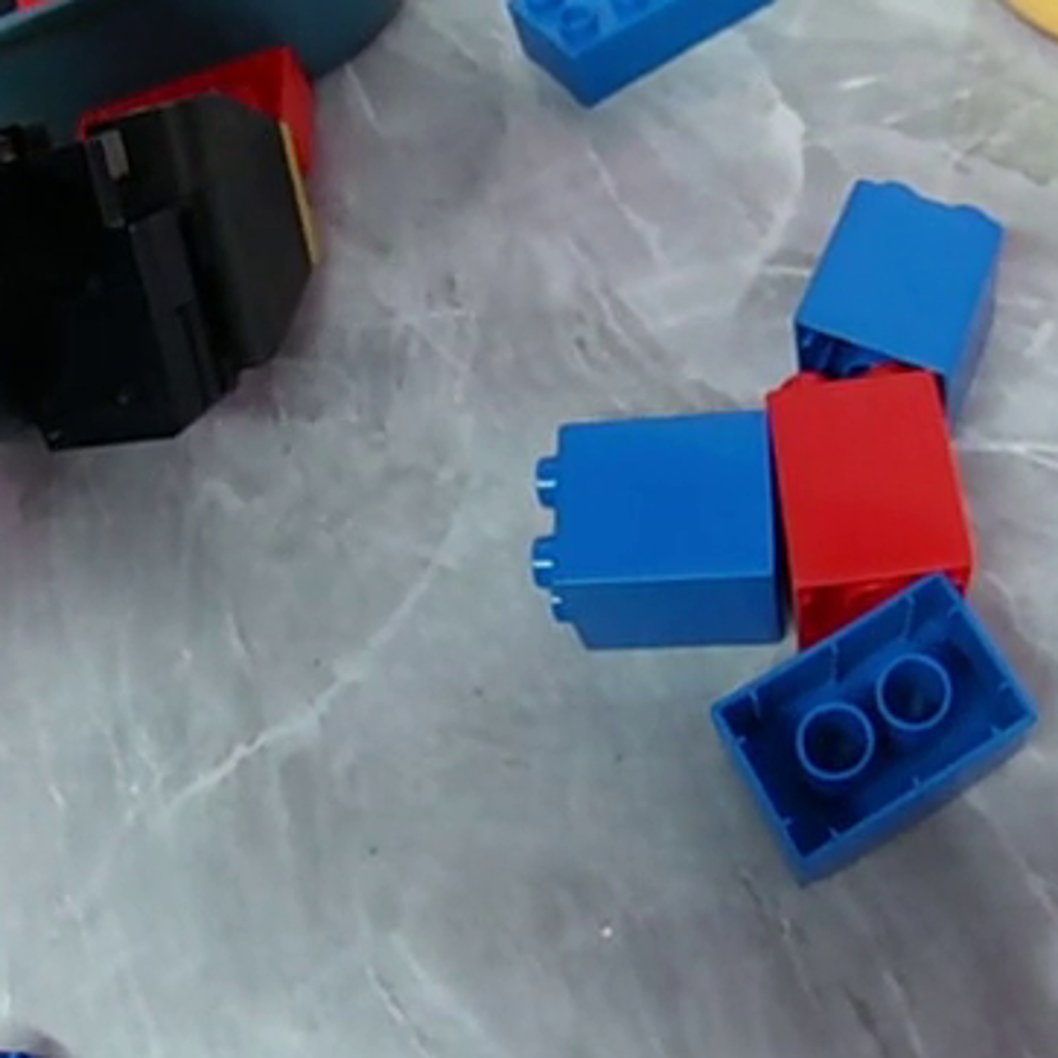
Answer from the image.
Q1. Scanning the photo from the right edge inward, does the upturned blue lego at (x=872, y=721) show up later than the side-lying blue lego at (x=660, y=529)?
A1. no

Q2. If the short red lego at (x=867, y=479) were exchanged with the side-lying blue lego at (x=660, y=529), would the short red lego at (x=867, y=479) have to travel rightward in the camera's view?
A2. no

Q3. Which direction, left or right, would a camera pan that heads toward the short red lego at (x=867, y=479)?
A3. right

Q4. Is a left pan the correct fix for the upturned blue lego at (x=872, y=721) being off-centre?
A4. no

